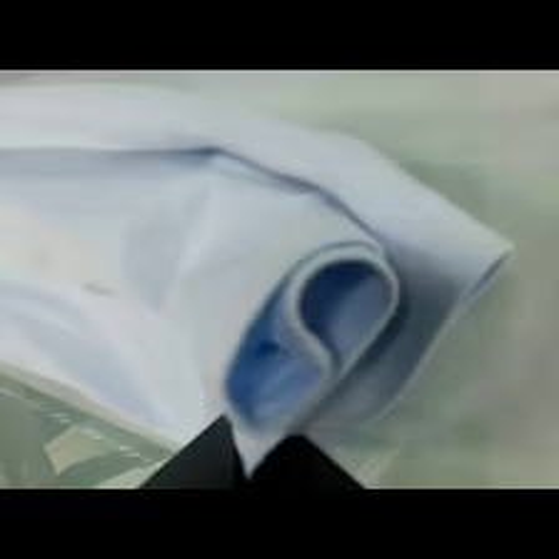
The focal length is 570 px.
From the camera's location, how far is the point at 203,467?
0.465ft

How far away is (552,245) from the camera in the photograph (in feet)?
0.441
